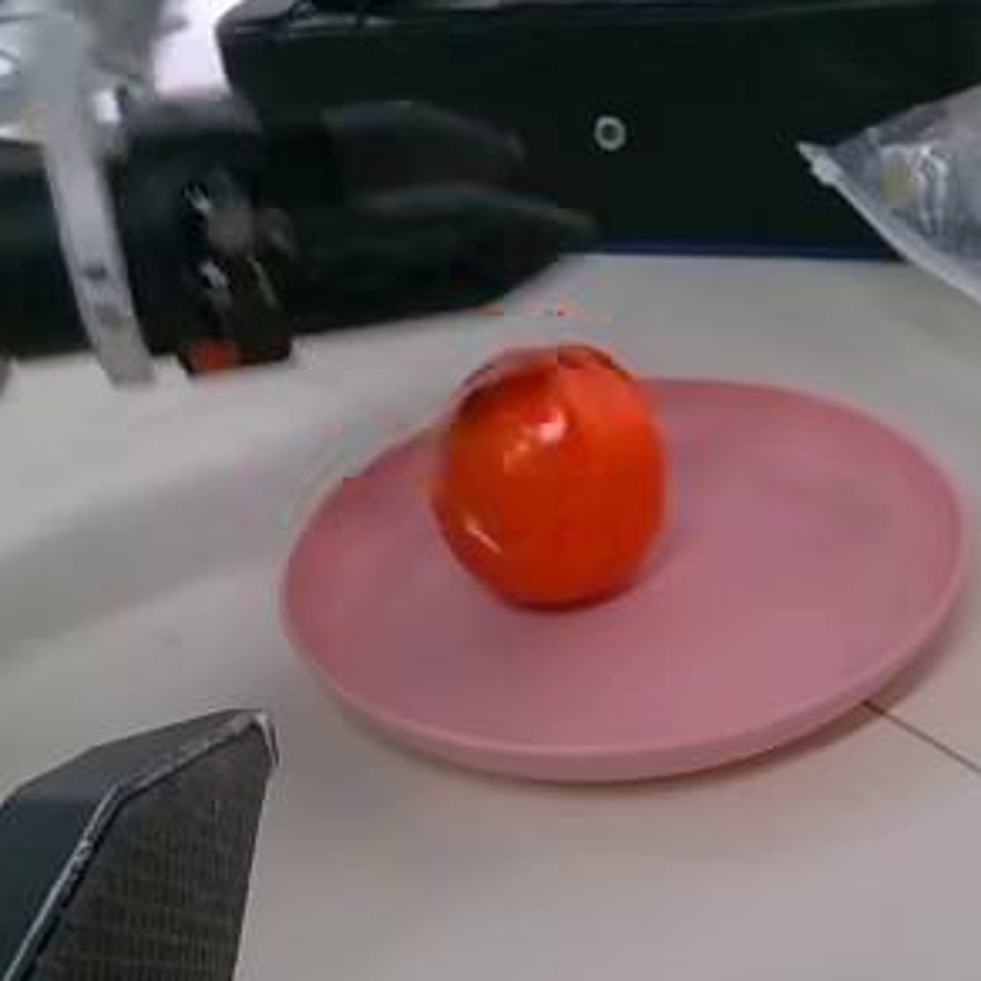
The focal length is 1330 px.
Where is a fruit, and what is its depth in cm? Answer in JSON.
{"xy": [549, 482], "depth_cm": 36.8}
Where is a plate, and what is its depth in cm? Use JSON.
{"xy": [801, 559], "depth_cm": 40.7}
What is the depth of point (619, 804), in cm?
34.2
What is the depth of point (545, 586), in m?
0.389
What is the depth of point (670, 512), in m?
0.439
